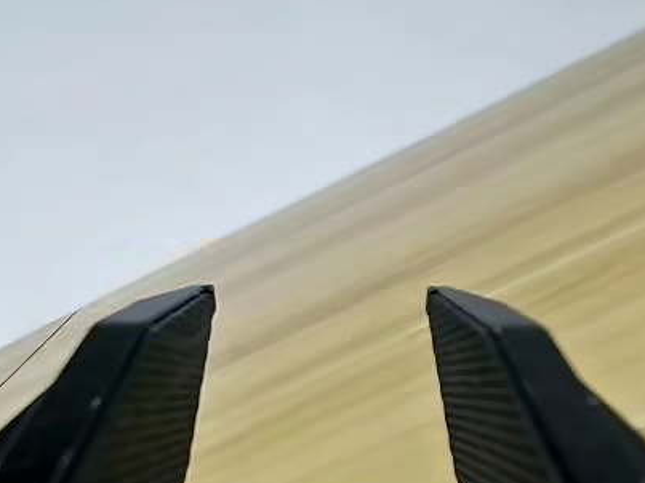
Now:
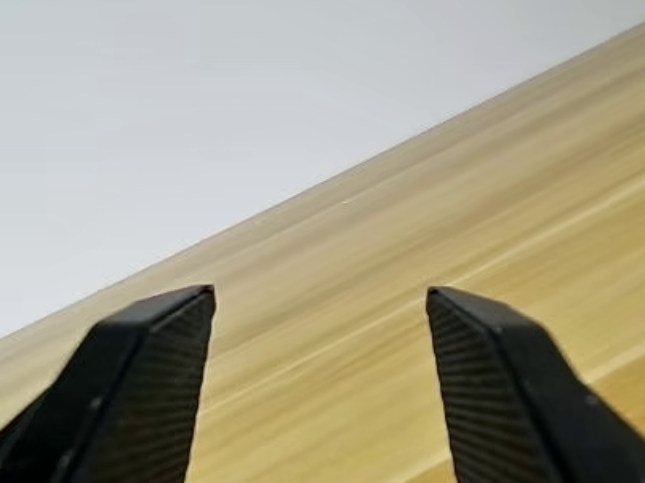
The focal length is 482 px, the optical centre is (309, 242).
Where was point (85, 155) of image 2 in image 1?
[206, 99]
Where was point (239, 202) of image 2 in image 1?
[354, 149]
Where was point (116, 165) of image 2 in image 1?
[234, 109]
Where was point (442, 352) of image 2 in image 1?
on the gripper
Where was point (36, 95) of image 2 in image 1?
[162, 37]
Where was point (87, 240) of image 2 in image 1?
[205, 185]
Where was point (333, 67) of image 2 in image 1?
[464, 0]
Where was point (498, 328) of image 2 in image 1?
on the gripper
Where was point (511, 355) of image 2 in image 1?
on the gripper
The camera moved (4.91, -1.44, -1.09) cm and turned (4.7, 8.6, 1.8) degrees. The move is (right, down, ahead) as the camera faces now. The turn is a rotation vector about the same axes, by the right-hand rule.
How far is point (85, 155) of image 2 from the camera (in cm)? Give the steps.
Match in image 1: (206, 99)
Lens distortion: small
Without the rotation = (206, 99) rotated by (-4.7, -8.6, -1.8) degrees = (126, 140)
Disparity in x = 126 - 85 = 41 px
Pixels from centre = 126 - 309 = -183 px
Depth = (focal length × move right - pixels from centre × move ahead) / disparity = (482 × 4.91 - (-183) × (-1.09)) / 41 = (2366.62 - 199.47) / 41 = 2167.15 / 41 = 52.9 cm
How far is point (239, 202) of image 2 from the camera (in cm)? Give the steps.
Match in image 1: (354, 149)
Lens distortion: small
Without the rotation = (354, 149) rotated by (-4.7, -8.6, -1.8) degrees = (279, 189)
Disparity in x = 279 - 239 = 40 px
Pixels from centre = 279 - 309 = -30 px
Depth = (focal length × move right - pixels from centre × move ahead) / disparity = (482 × 4.91 - (-30) × (-1.09)) / 40 = (2366.62 - 32.7) / 40 = 2333.92 / 40 = 58.3 cm
